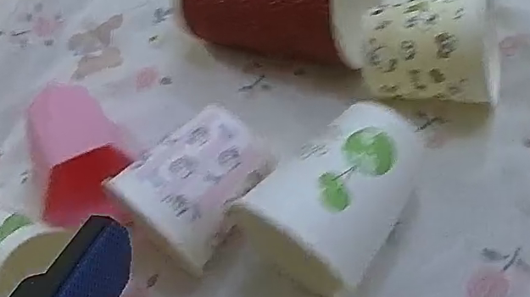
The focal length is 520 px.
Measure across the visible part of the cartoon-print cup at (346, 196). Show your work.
True span ≈ 5.4 cm
Opposite edges: (298, 155), (389, 232)
Span in the image = √((389 - 298)² + (232 - 155)²) = 119 px
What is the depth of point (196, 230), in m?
0.234
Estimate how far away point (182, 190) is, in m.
0.237
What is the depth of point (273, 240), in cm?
22.6
